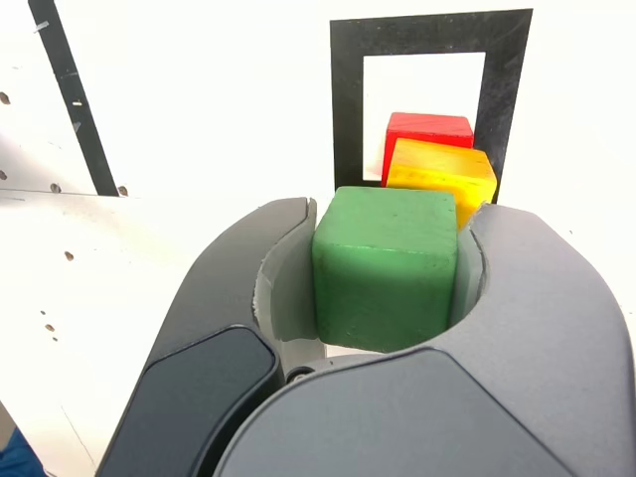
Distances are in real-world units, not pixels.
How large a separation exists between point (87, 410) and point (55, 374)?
0.063m

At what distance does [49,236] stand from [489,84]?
35.9 centimetres

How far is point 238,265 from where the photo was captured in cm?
8.9

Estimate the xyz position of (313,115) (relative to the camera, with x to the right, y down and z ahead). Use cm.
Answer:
(-0.1, -7.3, 22.8)

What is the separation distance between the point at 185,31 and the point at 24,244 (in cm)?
26.1

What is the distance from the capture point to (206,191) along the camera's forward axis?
0.894 ft

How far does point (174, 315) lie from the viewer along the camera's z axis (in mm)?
79

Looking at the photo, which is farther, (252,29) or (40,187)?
(40,187)

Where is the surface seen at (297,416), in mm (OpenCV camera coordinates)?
(-2, 25, 55)

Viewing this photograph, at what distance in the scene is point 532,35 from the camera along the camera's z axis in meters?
0.184

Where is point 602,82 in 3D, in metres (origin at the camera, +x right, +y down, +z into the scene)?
(0.139, -0.076, 0.186)

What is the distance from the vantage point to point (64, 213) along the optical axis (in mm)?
318

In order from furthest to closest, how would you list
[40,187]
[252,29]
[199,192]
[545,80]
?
1. [40,187]
2. [199,192]
3. [252,29]
4. [545,80]

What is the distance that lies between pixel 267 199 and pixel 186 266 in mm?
101

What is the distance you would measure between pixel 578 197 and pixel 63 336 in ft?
1.554

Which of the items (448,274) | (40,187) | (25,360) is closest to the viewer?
(448,274)

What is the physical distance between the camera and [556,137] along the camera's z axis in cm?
20.2

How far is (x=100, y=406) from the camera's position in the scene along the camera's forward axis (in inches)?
18.09

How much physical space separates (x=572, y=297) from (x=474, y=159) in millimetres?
101

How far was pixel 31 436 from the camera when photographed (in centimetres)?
54.7

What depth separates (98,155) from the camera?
0.921 ft

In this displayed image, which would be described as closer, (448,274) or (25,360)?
(448,274)

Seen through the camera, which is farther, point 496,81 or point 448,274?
point 496,81
